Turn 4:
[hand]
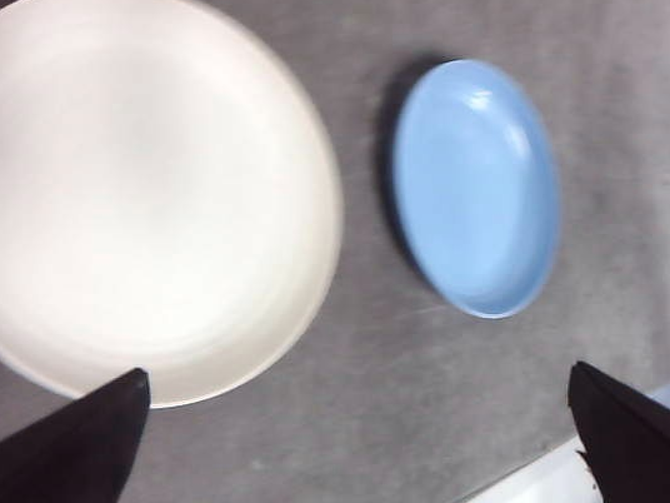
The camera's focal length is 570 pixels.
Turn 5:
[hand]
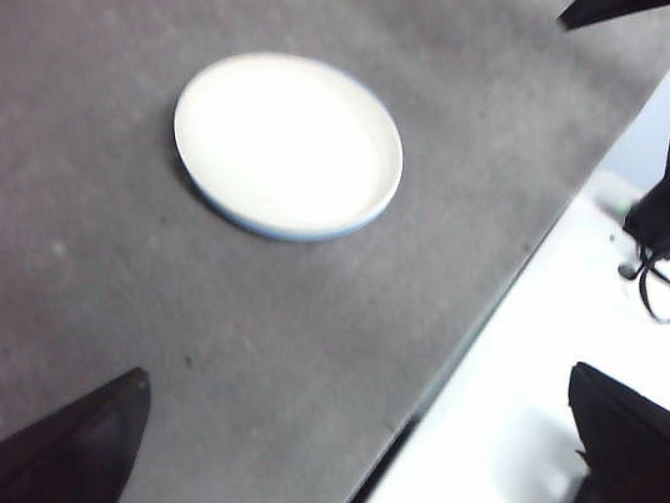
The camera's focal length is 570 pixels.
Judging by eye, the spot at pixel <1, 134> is 490 millimetres from the camera.
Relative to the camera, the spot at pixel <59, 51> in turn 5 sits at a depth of 542 millimetres.
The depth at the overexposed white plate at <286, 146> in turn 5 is 528 millimetres.
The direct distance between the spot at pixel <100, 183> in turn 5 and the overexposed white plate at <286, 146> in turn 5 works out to 162 millimetres.
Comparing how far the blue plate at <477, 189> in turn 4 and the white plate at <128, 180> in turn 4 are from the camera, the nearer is the white plate.
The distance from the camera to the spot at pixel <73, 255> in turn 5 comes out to 450 millimetres.
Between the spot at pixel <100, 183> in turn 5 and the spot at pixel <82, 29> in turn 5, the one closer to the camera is the spot at pixel <100, 183> in turn 5.
